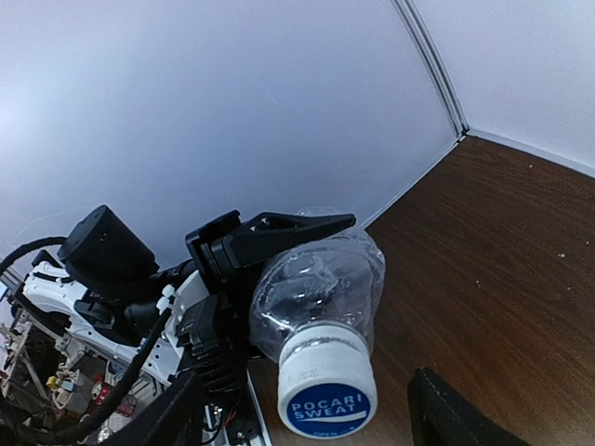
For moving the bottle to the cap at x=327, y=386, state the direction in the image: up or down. Down
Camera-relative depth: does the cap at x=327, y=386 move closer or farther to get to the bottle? Farther
